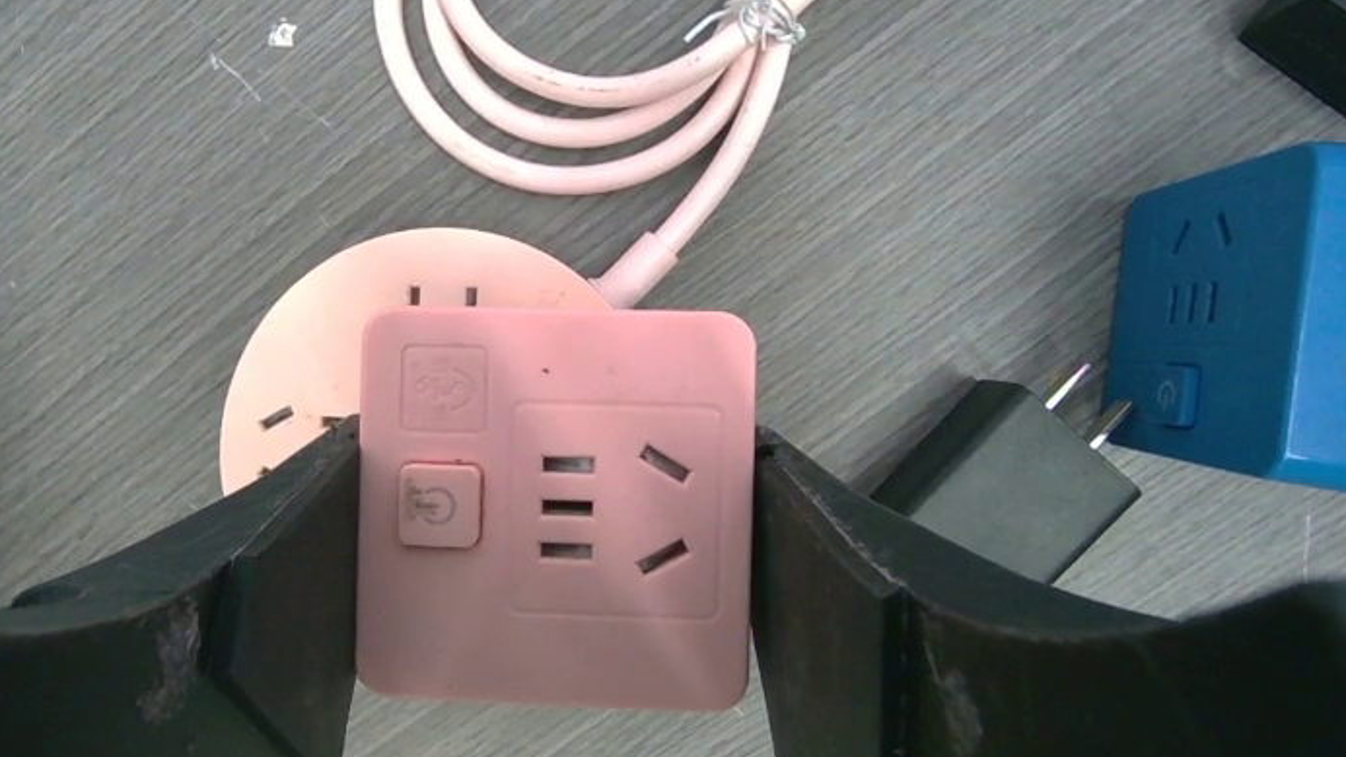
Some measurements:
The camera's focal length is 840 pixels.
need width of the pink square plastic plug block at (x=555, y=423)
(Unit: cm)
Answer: 5.7 cm
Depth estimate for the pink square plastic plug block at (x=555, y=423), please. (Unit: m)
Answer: 0.123 m
